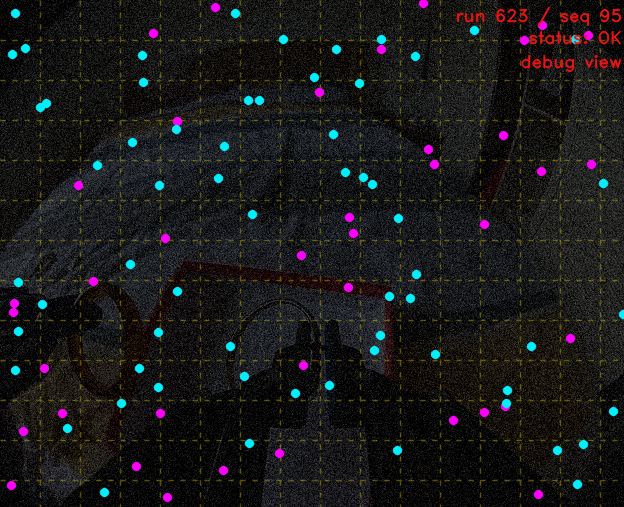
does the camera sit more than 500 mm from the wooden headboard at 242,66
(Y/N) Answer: Y
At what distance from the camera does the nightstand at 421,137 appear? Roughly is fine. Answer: About 1308 mm from the camera.
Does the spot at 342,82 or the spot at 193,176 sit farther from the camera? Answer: I think the spot at 342,82.
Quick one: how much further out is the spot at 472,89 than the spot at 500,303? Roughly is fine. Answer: Around 651 mm deeper.
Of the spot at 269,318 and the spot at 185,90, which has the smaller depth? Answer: Closer: the spot at 269,318
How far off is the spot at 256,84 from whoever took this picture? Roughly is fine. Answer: Maybe 1216 mm.
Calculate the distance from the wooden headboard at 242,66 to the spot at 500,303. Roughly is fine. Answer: roughly 1820 mm
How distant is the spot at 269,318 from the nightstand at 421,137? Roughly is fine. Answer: ~1586 mm
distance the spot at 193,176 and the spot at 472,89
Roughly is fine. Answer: Somewhere around 1469 mm.
